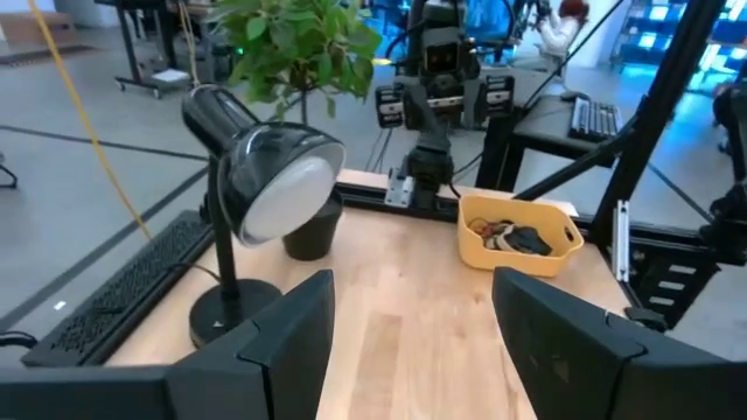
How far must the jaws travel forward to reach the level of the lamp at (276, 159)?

21.0 cm.

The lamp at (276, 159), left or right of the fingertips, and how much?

9.3 cm left.

